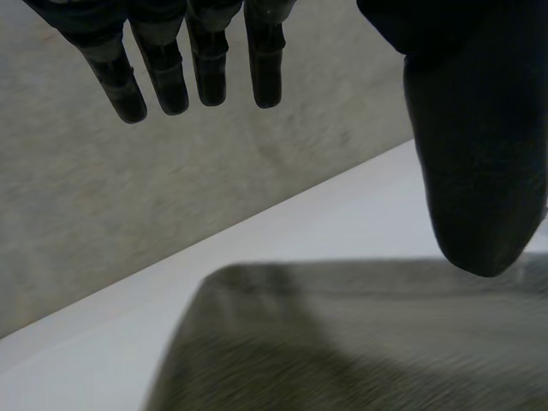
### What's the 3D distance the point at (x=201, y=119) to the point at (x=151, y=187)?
Around 15.4 cm.

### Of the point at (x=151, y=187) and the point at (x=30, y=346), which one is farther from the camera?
The point at (x=151, y=187) is farther.

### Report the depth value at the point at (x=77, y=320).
Looks like 51.2 cm.

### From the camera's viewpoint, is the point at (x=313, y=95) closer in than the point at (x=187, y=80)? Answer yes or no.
no

